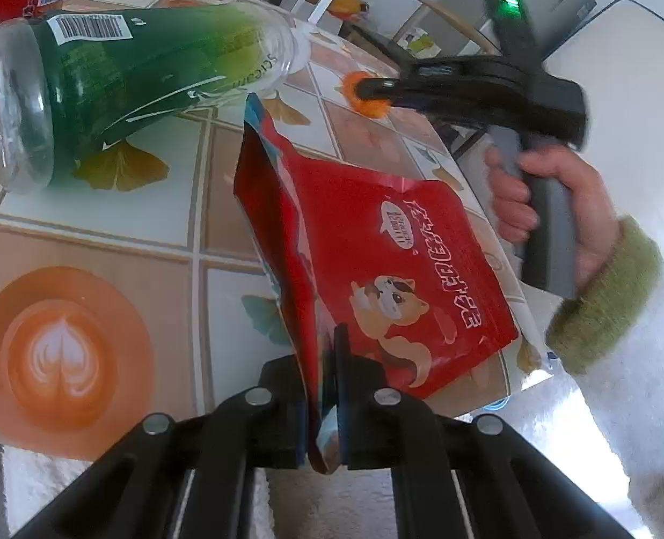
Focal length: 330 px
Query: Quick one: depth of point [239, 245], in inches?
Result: The depth is 5.6 inches.
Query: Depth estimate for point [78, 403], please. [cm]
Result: I'd say 7.4 centimeters.
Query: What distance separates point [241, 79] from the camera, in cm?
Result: I'd say 15.0 centimeters.
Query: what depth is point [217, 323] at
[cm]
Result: I'd estimate 11.7 centimeters.
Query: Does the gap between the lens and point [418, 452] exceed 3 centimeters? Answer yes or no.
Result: Yes
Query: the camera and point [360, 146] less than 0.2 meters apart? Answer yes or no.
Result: No
